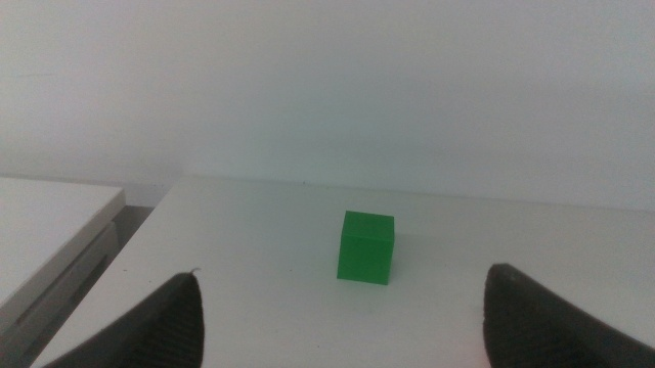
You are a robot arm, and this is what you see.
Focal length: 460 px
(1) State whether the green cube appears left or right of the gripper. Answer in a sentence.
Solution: I'd say right.
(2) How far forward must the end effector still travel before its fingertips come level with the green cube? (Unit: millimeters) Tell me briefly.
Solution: Close to 294 millimetres.
